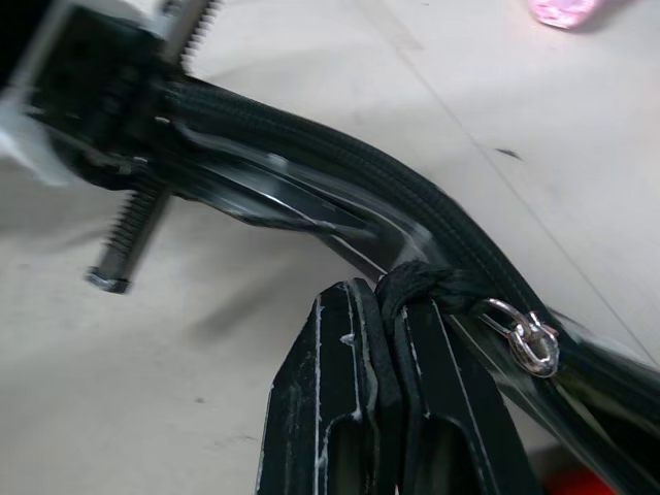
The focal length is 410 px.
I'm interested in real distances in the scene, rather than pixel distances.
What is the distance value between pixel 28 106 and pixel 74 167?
0.023 metres

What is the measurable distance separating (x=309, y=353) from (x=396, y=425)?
0.68 inches

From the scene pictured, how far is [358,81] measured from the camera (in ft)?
0.931

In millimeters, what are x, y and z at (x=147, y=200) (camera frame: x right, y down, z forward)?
(-57, -15, 131)

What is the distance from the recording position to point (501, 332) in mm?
83

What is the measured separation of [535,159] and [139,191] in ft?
0.753

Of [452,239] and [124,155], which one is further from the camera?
[124,155]

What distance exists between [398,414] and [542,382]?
0.040 meters

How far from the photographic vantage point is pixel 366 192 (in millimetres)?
95

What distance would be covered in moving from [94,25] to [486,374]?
4.80 inches

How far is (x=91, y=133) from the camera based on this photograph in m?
0.109

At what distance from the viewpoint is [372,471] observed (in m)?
0.062

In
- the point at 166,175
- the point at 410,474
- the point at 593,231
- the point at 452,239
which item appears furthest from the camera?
the point at 593,231

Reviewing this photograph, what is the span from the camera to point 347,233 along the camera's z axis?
10.0 centimetres

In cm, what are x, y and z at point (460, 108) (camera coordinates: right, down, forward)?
(9.1, -9.3, 27.3)

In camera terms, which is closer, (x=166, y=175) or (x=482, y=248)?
(x=482, y=248)

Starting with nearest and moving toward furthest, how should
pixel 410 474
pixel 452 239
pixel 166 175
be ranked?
pixel 410 474
pixel 452 239
pixel 166 175

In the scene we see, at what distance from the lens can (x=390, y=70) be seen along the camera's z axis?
29.2cm

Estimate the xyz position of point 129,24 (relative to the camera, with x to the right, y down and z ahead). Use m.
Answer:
(-0.052, -0.059, 0.107)

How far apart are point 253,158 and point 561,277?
0.609ft

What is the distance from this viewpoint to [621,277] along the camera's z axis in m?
0.215

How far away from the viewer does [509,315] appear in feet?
0.267

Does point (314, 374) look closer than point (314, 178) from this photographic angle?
Yes
